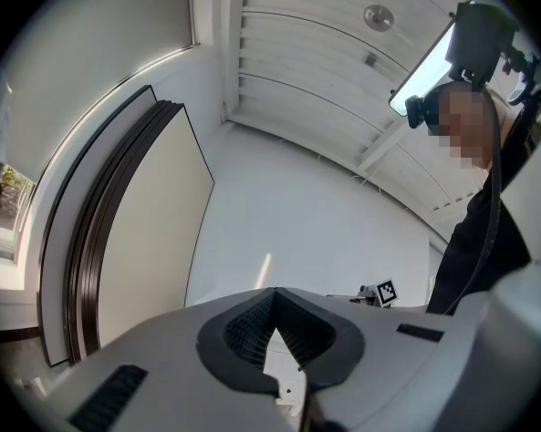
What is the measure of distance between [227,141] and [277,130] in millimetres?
696

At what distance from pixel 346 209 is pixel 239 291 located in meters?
1.637

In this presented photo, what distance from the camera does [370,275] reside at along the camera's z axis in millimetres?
1469

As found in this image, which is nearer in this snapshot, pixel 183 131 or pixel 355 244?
pixel 183 131

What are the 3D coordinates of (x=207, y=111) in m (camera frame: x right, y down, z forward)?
(-0.738, -1.226, 1.314)

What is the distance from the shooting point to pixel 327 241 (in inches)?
59.66

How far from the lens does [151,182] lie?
575 mm

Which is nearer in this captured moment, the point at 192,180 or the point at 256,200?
the point at 192,180

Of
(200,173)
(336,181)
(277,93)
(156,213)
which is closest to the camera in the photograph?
(156,213)

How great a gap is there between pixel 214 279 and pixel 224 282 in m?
0.102

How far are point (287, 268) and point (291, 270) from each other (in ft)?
0.143

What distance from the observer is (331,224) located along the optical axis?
1596 mm

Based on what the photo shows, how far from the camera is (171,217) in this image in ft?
2.617

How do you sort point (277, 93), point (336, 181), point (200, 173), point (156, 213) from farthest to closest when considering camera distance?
point (336, 181), point (277, 93), point (200, 173), point (156, 213)

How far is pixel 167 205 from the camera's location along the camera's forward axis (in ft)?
2.427

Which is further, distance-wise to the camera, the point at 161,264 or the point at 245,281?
the point at 245,281

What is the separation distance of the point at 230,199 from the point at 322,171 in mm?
1311

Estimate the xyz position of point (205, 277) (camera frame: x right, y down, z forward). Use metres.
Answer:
(-0.620, 0.583, 1.172)

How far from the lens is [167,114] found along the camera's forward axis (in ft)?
1.911

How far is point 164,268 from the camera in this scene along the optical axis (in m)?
0.758

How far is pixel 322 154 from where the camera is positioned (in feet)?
5.782

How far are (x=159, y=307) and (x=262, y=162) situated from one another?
1783 millimetres

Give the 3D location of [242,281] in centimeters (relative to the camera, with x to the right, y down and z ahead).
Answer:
(-27.4, 62.5, 122.6)
